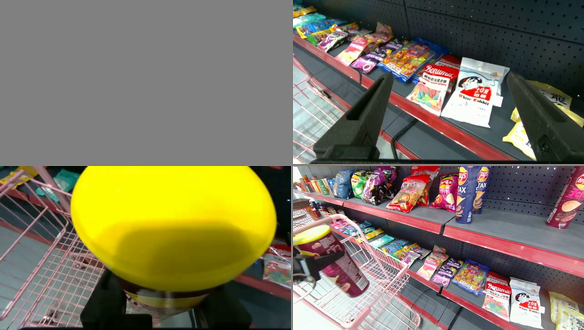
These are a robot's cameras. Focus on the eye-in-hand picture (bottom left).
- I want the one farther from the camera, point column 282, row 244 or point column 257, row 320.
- Probably point column 257, row 320.
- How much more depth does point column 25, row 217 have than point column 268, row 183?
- 562mm more distance.
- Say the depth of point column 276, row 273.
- The depth is 561mm.
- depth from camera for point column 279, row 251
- Looks like 578mm.
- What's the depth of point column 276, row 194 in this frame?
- The camera is 571mm from point column 276, row 194.
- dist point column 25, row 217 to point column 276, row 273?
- I get 1578mm.
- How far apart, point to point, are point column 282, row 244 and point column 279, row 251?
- I'd say 57mm.
